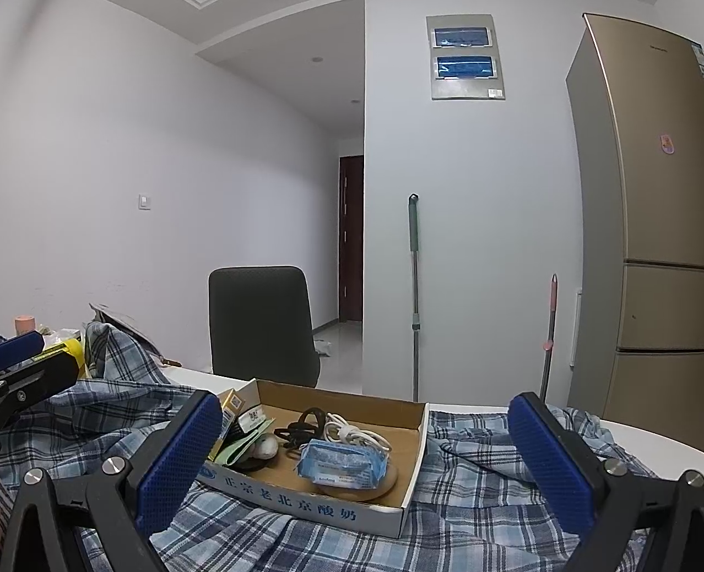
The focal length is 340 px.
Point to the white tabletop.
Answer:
(694, 455)

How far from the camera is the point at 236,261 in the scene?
258.2 centimetres

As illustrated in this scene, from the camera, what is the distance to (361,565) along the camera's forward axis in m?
0.188

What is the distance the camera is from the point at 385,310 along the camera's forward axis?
4.883ft

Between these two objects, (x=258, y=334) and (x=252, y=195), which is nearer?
(x=258, y=334)

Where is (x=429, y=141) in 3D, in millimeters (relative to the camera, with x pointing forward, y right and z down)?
(1357, 333, -632)

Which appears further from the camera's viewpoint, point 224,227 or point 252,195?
point 252,195

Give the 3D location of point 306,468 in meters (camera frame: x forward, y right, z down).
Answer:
(0.267, -0.041, 0.161)

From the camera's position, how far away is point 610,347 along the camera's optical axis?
801 mm

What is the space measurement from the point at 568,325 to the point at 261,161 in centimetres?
264.3

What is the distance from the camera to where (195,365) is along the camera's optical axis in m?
2.162

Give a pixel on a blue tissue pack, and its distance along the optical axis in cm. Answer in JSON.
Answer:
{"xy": [342, 460], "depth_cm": 26.9}

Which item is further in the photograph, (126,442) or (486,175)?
(486,175)

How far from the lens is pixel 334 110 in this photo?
10.978ft

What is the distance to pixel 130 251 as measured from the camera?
1632 mm

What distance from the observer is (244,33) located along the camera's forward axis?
5.551ft

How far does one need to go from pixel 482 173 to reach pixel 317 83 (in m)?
2.136

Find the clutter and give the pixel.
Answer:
(63, 337)

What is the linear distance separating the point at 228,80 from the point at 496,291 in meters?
2.461

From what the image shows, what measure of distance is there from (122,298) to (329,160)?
314.0cm
